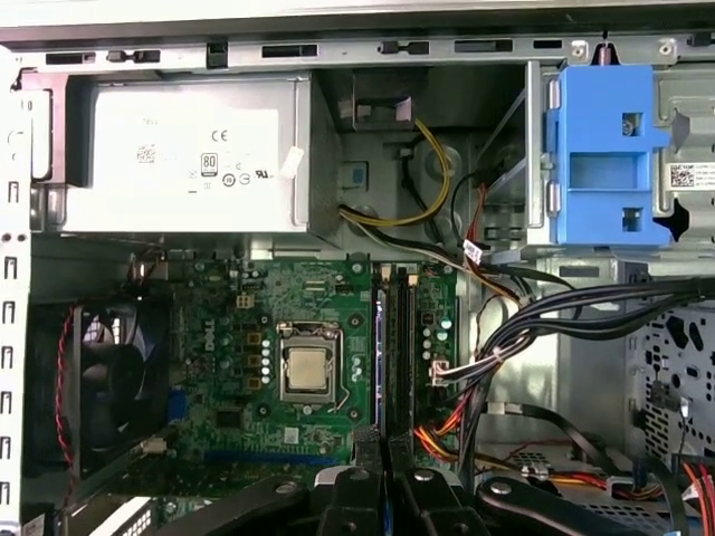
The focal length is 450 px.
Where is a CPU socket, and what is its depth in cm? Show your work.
Position in the image: (311, 345)
Edge pixels: (310, 322), (310, 403)
Apparent span = 403 - 322 = 81 px
Actual span ≈ 6.5 cm
Depth = focal length * actual span / apparent span = 450 * 6.5 / 81 = 36.1 cm
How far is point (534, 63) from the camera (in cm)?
20.5
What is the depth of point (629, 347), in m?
0.361
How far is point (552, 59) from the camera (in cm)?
20.4
